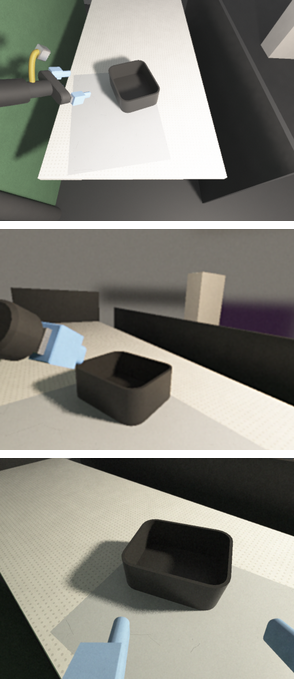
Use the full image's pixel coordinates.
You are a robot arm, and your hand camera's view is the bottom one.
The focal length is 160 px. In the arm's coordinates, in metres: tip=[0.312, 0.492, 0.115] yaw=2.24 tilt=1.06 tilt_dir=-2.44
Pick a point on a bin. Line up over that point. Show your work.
Bin: at (181, 560)
Going straight down, the gripper lands at: (174, 671)
Error right in the picture ≈ 0.046 m
Error up in the picture ≈ 0.250 m
Picture right, in the arm's axes = (cos(yaw), sin(yaw)) = (cos(2.24), sin(2.24)) = (-0.620, 0.784)
Picture up, in the arm's axes = (-sin(yaw), cos(yaw)) = (-0.784, -0.620)
Move = error right × picture right + error up × picture up = 0.046 × (-0.620, 0.784) + 0.250 × (-0.784, -0.620) = (-0.225, -0.119) m
Target = tip + move = (0.312, 0.492) + (-0.225, -0.119) = (0.087, 0.373) m
Length of the move = √((-0.225)² + (-0.119)²) = 0.255 m
Lined up to begin with (within 0.02 m)? 0.255 ≥ 0.02, so no
